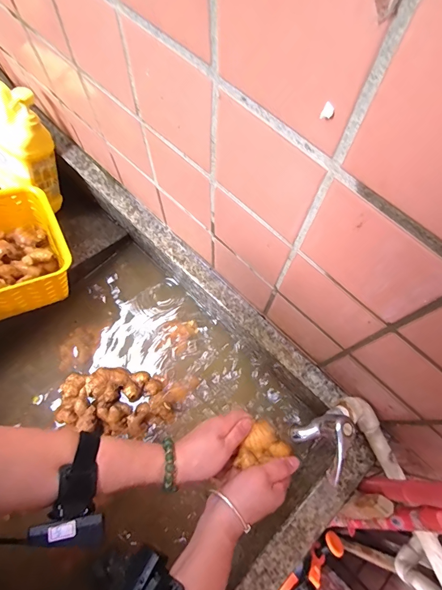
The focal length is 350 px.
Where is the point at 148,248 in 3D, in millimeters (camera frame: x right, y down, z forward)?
(-137, -88, 665)

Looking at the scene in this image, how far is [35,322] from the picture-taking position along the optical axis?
0.680m

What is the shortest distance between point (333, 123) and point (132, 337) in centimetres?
56.7

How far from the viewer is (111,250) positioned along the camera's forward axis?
718 mm

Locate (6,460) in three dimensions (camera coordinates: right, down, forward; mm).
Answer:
(-195, 151, 319)

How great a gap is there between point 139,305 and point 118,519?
37.4 cm

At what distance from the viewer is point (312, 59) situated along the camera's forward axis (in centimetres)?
17.7

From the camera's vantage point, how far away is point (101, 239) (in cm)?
70.3

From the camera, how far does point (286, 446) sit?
45.2 centimetres

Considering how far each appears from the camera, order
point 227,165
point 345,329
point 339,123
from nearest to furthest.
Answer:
point 339,123 < point 227,165 < point 345,329

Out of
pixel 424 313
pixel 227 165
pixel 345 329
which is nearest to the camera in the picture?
pixel 424 313

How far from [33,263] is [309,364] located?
19.41 inches

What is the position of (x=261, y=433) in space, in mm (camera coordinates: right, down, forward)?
(52, 177, 447)

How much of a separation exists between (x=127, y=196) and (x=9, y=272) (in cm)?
23.8

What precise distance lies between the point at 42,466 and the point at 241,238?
12.01 inches

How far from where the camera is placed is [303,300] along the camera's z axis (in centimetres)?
38.3

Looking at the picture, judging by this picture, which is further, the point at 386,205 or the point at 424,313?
the point at 424,313

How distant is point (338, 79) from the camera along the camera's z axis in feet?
0.568

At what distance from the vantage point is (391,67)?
151 millimetres

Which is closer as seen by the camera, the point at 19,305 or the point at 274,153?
the point at 274,153

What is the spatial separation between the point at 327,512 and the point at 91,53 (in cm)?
58.6

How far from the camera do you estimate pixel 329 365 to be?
458 mm

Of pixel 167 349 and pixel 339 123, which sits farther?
pixel 167 349
